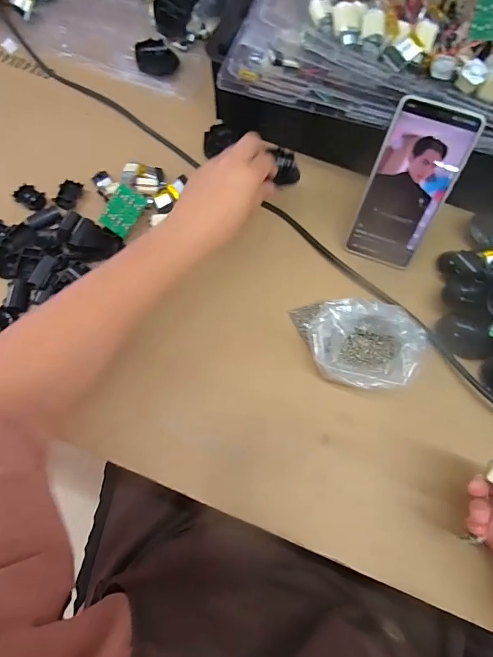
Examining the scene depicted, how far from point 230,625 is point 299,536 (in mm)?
119

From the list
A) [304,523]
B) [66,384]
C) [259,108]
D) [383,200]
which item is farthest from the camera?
[259,108]

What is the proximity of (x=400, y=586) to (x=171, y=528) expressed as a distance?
25.9cm

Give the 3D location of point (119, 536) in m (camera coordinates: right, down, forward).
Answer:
(-0.153, 0.252, 0.491)

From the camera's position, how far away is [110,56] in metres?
0.589

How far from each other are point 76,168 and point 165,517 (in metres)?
0.445

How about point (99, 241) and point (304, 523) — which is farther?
point (99, 241)

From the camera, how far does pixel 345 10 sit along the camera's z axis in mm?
375

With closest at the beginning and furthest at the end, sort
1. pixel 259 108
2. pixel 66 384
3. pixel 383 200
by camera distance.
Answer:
pixel 66 384
pixel 383 200
pixel 259 108

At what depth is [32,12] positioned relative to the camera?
0.602 meters

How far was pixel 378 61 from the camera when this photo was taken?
38.6cm

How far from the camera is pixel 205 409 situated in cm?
42.3

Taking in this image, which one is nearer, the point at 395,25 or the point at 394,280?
the point at 395,25

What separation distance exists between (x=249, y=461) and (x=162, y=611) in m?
0.161

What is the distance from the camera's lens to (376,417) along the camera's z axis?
0.438 meters

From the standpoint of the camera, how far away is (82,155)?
51.4cm

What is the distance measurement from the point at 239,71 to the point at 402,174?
7.88 inches

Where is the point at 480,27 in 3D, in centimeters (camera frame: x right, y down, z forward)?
(20.0, -25.8, 34.9)

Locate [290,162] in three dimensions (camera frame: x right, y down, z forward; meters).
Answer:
(0.049, -0.185, 0.454)

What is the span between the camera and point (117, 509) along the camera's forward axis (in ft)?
1.712

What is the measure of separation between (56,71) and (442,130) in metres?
0.521

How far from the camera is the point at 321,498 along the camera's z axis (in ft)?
1.357
